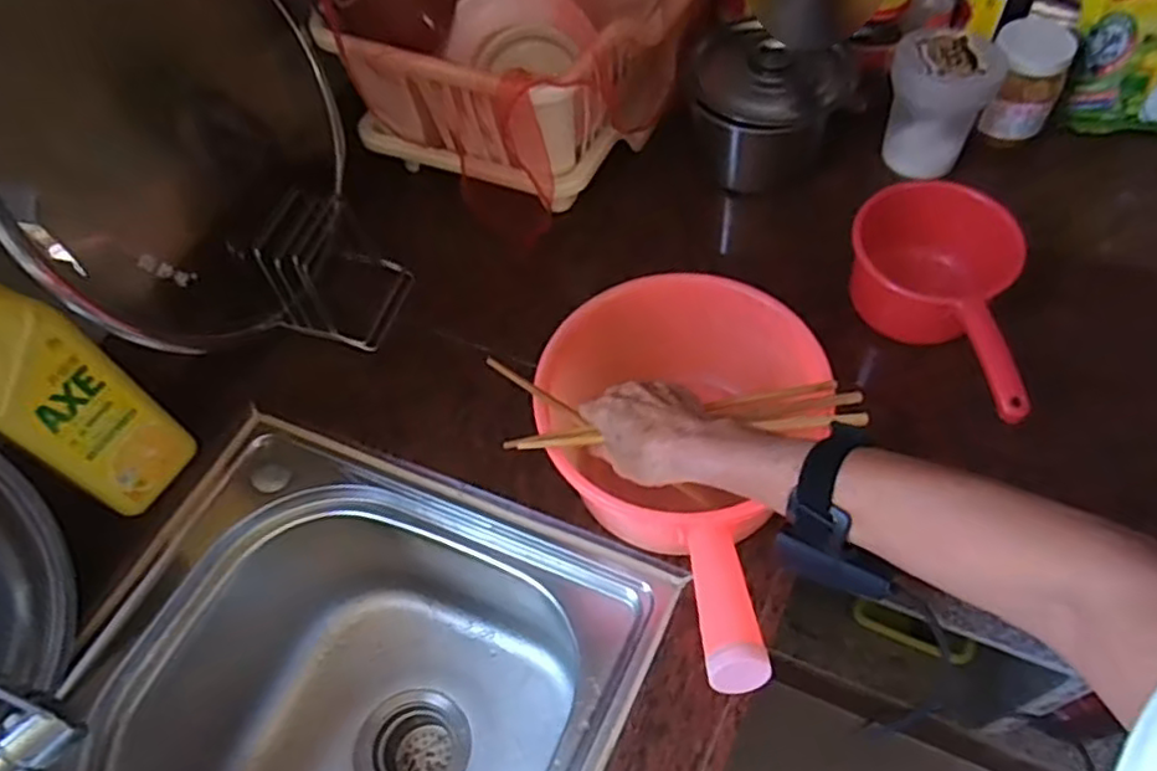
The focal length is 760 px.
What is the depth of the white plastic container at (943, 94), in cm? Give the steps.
Edges: (940, 28), (940, 178)
True size: about 15.5 cm
Size in the image = 178 - 28 = 150 px
Distance from the camera = focal length * true size / size in the image = 760 * 15.5 / 150 = 78.5 cm
